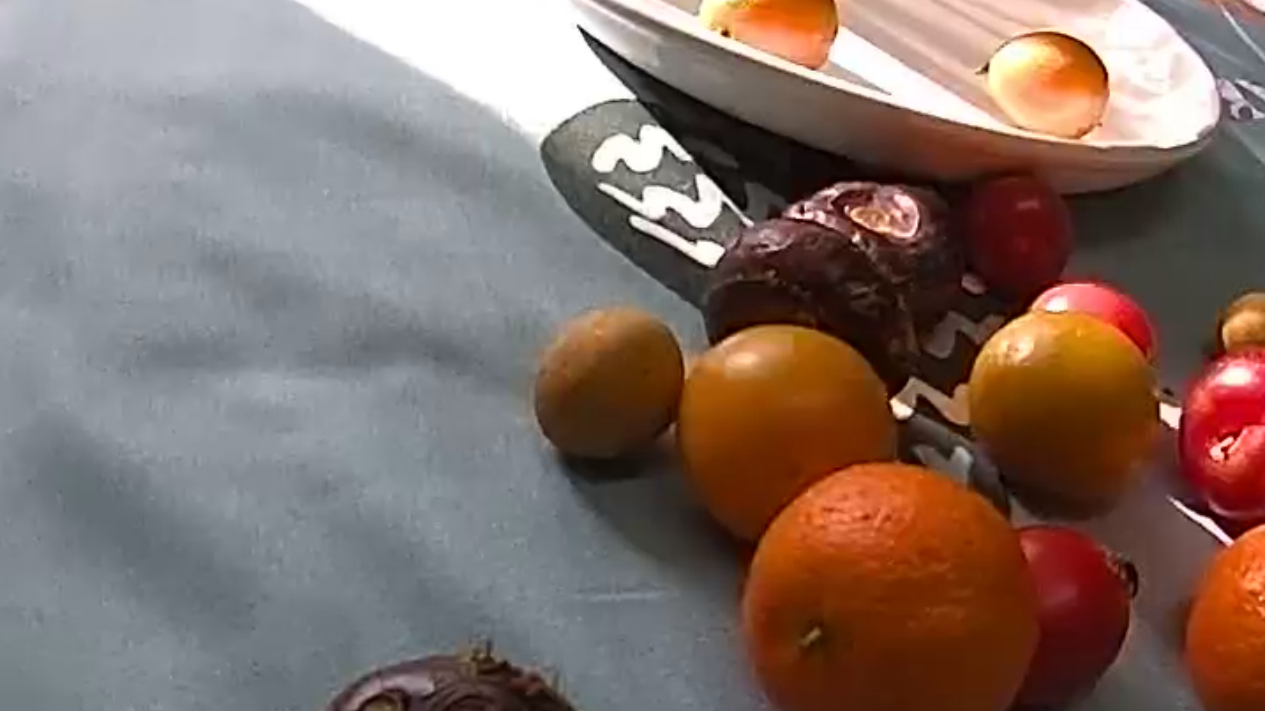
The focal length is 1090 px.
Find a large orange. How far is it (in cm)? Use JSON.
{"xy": [888, 588], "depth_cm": 14.0}
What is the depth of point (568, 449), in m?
0.196
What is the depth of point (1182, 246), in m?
0.295
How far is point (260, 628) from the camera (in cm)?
16.4
